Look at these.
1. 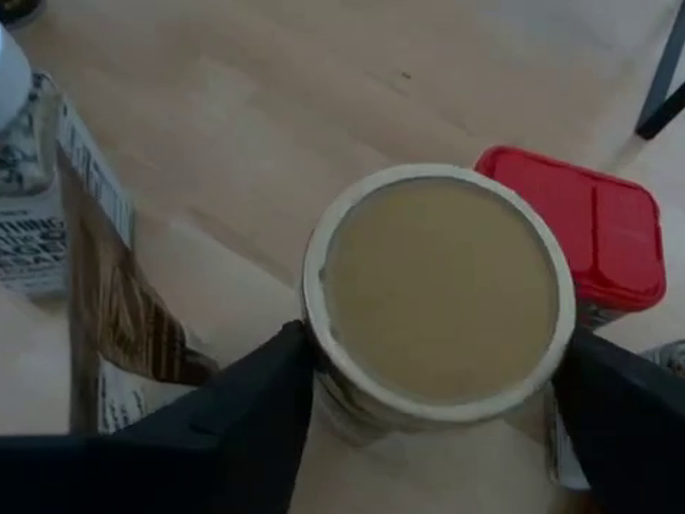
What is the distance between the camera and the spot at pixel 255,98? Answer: About 25.5 centimetres
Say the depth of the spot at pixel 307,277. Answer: About 9.2 centimetres
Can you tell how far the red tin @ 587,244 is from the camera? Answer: About 14.0 centimetres
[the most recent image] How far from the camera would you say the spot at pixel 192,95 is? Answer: About 25.1 centimetres
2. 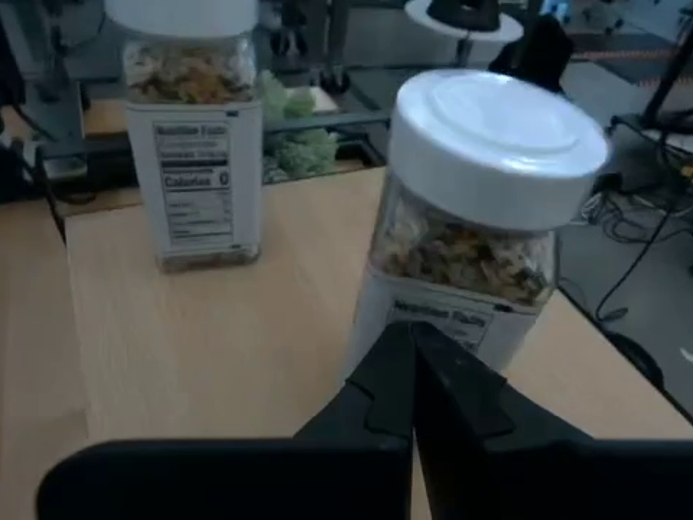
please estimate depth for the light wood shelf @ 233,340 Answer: About 17.5 centimetres
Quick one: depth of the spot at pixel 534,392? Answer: About 17.3 centimetres
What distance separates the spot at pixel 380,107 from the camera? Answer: About 241.2 centimetres
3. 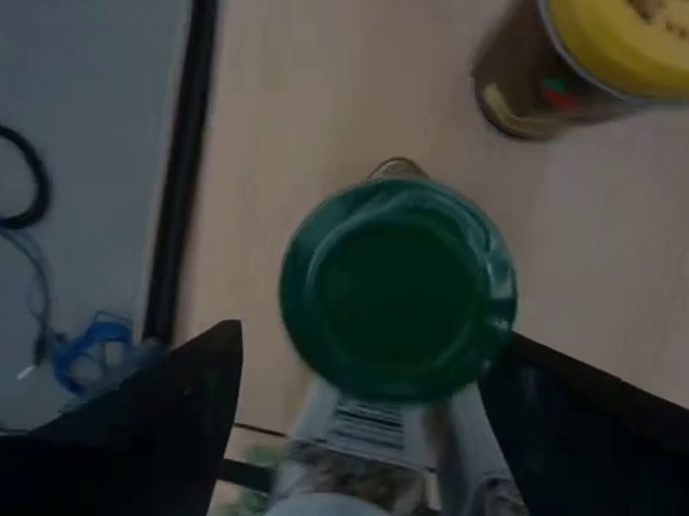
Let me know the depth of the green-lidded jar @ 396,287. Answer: About 7.7 centimetres
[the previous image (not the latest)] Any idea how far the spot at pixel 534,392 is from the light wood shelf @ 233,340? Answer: About 11.4 centimetres
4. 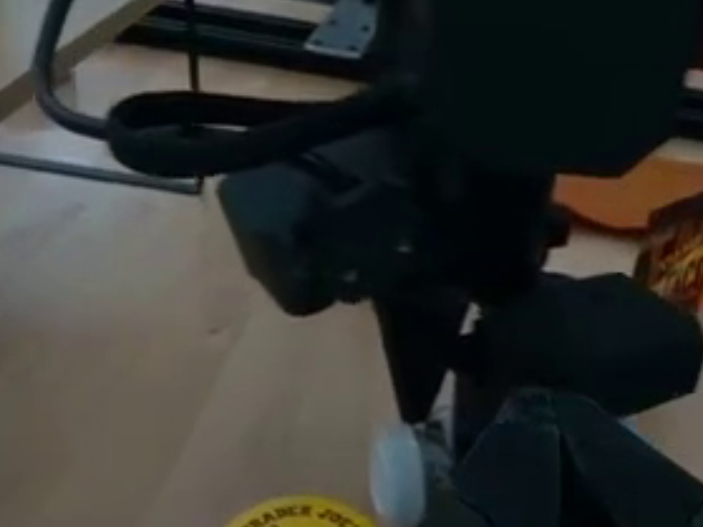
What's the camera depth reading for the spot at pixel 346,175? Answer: About 23.7 centimetres
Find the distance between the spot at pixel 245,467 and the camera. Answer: About 36.7 centimetres
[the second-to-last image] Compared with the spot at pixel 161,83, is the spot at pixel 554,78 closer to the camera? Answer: Yes
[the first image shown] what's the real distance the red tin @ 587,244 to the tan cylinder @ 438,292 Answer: About 7.5 centimetres
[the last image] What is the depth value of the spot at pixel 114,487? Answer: About 35.6 centimetres
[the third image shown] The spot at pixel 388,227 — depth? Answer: About 7.6 centimetres
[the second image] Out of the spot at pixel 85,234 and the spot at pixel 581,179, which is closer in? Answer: The spot at pixel 581,179
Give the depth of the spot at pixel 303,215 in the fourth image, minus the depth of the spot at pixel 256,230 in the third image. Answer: 3.6 centimetres
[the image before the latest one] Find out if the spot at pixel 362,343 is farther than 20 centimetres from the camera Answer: No
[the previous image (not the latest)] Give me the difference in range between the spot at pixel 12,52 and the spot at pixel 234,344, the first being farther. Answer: About 104.7 centimetres
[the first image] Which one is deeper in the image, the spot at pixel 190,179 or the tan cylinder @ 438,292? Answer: The spot at pixel 190,179
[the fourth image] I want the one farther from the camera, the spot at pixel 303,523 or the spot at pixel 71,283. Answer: The spot at pixel 71,283
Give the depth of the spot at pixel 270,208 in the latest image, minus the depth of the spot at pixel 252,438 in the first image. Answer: 17.2 centimetres
